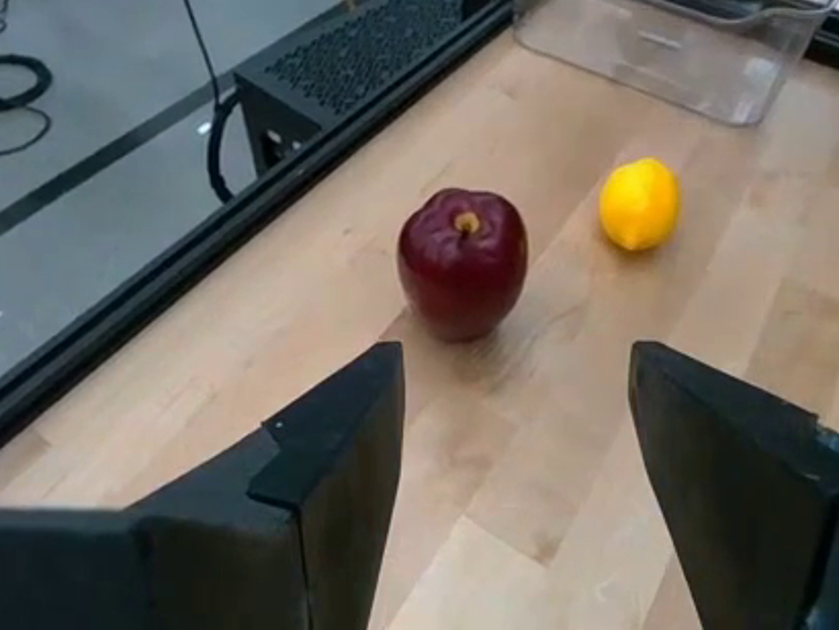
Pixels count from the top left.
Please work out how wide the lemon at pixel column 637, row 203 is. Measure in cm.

Looks like 5.1 cm.

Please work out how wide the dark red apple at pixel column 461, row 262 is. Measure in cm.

Looks like 6.7 cm.

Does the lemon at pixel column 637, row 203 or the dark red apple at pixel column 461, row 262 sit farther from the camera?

The lemon is further away.

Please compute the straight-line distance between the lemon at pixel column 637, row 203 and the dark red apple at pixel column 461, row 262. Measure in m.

Approximately 0.144 m.

